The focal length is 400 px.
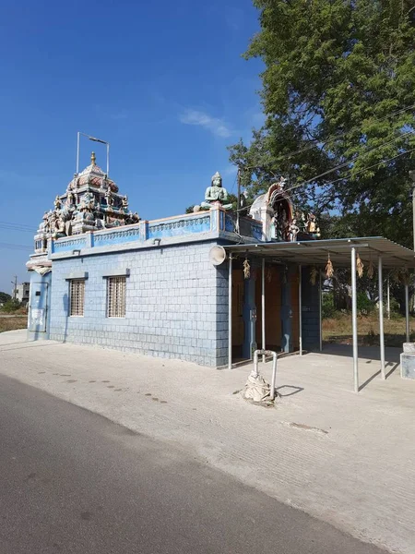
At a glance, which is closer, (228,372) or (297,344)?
(228,372)

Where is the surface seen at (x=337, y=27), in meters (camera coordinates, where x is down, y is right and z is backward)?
(-8.81, 4.58, -14.19)

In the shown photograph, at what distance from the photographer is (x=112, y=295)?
13430mm

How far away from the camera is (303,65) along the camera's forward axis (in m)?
14.3

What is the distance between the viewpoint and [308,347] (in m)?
14.0

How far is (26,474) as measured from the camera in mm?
3877

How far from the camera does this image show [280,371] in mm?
9594

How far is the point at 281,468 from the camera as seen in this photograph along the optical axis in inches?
166

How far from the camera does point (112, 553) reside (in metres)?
2.69

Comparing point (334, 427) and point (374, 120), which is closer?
point (334, 427)

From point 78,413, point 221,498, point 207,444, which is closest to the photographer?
point 221,498

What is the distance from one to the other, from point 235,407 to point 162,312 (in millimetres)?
5262

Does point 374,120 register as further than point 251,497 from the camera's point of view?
Yes

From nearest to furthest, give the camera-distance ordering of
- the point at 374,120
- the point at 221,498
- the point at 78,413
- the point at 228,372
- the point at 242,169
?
the point at 221,498 < the point at 78,413 < the point at 228,372 < the point at 374,120 < the point at 242,169

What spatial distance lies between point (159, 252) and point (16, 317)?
99.8 ft

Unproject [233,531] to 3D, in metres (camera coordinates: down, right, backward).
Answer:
(1.91, 0.20, -3.01)

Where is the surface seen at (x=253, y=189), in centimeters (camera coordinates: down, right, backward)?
(-399, 209, -1836)

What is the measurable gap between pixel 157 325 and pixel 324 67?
11.2 metres

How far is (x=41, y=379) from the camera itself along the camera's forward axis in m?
8.59

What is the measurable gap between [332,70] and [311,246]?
9531mm

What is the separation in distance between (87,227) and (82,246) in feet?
14.8

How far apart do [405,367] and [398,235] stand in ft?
22.8

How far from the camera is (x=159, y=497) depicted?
3.50m
